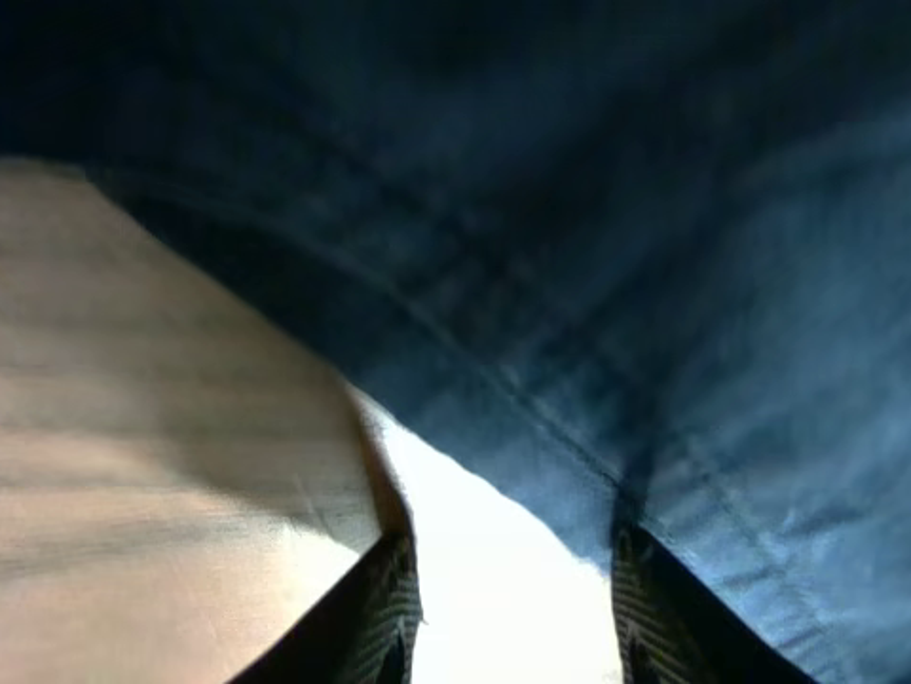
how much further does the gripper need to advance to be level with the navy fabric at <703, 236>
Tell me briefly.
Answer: 5 millimeters or so.
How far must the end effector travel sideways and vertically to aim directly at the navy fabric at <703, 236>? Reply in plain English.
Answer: 25 millimeters right and 50 millimeters up in the gripper's own frame.
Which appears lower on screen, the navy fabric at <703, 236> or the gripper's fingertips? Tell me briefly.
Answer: In the camera image, the gripper's fingertips appear lower than the navy fabric at <703, 236>.
